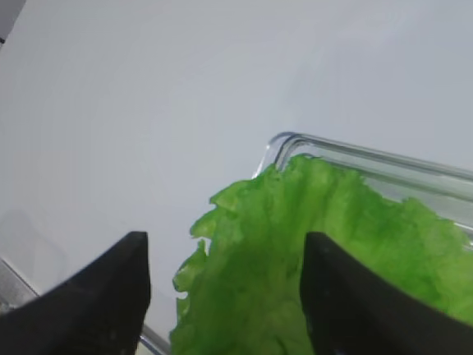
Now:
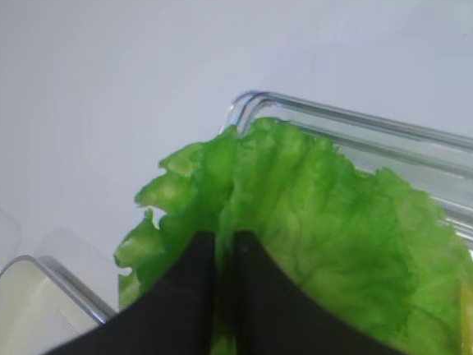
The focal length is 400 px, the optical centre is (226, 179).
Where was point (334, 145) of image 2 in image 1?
[361, 177]
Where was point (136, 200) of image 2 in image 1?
[191, 232]
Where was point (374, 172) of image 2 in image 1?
[400, 202]
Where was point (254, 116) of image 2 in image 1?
[290, 154]
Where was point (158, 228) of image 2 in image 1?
[208, 255]
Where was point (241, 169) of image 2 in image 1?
[280, 203]
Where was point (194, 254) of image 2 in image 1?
on the gripper
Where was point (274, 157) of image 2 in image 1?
[309, 191]
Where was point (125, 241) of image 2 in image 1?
[181, 268]
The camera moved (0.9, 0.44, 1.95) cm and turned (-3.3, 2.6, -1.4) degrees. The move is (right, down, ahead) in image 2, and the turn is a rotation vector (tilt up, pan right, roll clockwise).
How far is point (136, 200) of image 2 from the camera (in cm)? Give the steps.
In image 1: (191, 232)
Lens distortion: small
Without the rotation = (191, 232) rotated by (3.3, -2.6, 1.4) degrees = (172, 208)
Shift in x = 172 - 136 = 36 px
Pixels from centre = 172 - 226 = -54 px
Depth = (focal length × move right - pixels from centre × move ahead) / shift = (400 × 0.9 - (-54) × 1.95) / 36 = (360 - (-105.3)) / 36 = 465.3 / 36 = 12.9 cm
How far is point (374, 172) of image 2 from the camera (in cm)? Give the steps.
In image 1: (400, 202)
Lens distortion: small
Without the rotation = (400, 202) rotated by (3.3, -2.6, 1.4) degrees = (378, 183)
Shift in y = 183 - 172 = 11 px
Pixels from centre = 183 - 179 = 4 px
Depth = (focal length × move down - pixels from centre × move ahead) / shift = (400 × 0.44 - 4 × 1.95) / 11 = (176 - 7.8) / 11 = 168.2 / 11 = 15.3 cm
